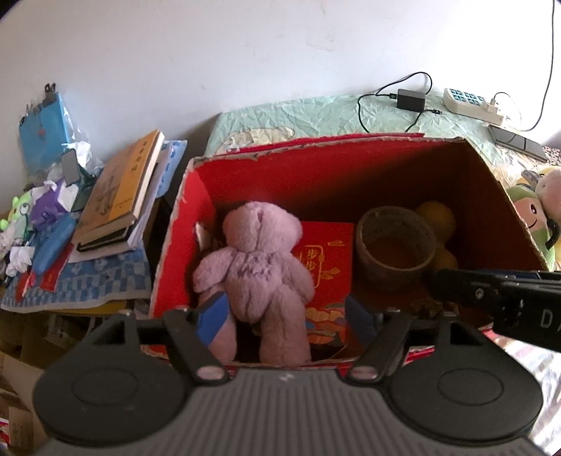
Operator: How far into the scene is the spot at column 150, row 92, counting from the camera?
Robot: 0.502 meters
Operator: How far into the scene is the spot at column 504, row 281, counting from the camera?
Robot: 0.087 meters
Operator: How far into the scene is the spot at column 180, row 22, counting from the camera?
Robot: 0.382 meters
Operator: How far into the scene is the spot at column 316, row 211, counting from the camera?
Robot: 0.294 meters
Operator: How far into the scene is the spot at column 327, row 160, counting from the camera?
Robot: 0.245 meters
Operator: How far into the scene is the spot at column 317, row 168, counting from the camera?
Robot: 0.251 meters
